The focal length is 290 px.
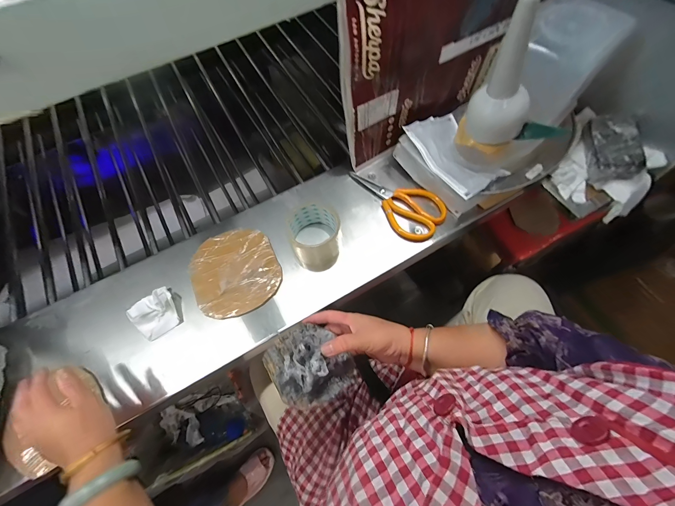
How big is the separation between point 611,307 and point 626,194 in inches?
28.18

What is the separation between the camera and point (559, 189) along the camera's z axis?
1.737ft

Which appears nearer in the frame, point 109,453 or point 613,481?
point 613,481

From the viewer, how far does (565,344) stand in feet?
1.031

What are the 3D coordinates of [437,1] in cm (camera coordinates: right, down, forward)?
(14.1, -35.3, 40.4)

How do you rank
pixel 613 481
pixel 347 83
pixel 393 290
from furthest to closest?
1. pixel 393 290
2. pixel 347 83
3. pixel 613 481

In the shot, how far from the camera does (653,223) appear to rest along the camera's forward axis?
932 millimetres

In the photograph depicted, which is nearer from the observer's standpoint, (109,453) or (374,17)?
(109,453)

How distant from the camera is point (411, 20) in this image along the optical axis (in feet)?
1.314

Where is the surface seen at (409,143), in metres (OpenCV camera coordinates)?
(0.130, -0.198, 0.524)

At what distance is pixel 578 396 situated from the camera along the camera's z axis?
242 millimetres

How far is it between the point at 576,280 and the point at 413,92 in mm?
1003

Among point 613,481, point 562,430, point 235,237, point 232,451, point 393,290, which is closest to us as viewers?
point 613,481

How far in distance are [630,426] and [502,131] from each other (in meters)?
0.417

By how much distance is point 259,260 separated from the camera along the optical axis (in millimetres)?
493

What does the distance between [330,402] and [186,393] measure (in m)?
0.526

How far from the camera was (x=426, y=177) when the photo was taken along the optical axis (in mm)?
526

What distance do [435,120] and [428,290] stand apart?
0.723 metres

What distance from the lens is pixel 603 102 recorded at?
1.797ft

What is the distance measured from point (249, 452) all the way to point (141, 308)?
0.800 meters

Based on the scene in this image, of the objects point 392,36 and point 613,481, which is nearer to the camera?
point 613,481

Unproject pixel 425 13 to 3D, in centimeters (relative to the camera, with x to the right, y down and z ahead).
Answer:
(12.4, -33.8, 40.7)

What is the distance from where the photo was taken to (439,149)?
1.740 feet
